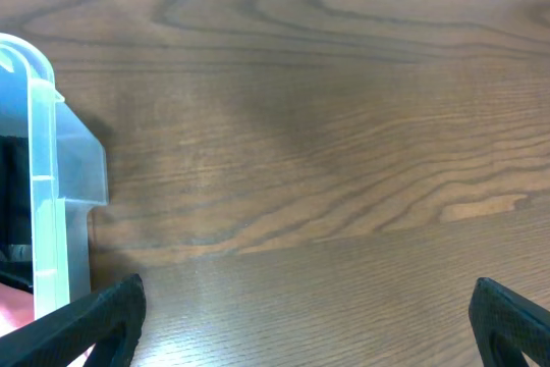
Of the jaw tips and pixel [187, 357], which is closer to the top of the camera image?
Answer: the jaw tips
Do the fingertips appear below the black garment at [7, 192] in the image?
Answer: yes
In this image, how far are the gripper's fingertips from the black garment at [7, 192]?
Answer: 32.4 cm
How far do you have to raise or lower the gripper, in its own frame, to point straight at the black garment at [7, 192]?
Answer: down by 5.5 cm
